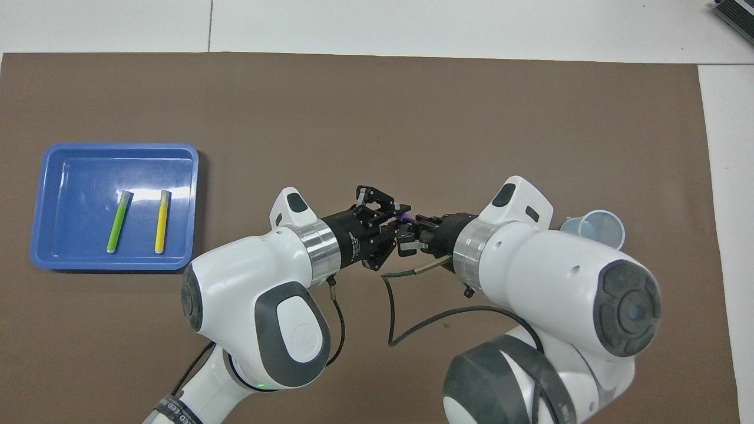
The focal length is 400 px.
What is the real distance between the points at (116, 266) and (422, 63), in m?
0.794
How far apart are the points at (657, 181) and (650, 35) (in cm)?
35.0
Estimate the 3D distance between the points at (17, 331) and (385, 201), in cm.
82.5
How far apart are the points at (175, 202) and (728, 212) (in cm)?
121.0
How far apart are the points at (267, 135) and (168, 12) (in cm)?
38.6
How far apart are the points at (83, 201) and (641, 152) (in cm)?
123.7
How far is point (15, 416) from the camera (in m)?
0.807
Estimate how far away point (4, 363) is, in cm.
82.1
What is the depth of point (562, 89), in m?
0.929
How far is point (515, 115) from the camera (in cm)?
92.3
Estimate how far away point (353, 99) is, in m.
0.924
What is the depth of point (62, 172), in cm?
88.7
